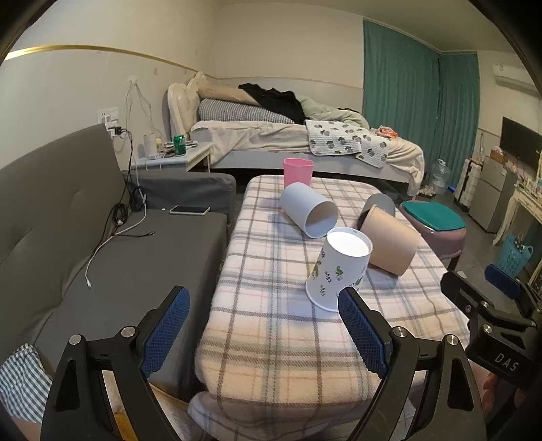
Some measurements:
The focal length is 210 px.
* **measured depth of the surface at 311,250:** 0.322 metres.
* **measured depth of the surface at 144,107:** 0.980 metres.
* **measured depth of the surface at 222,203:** 0.834 metres.
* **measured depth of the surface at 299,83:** 2.284 metres.
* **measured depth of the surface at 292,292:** 0.251 metres.
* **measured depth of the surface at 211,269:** 0.602 metres.
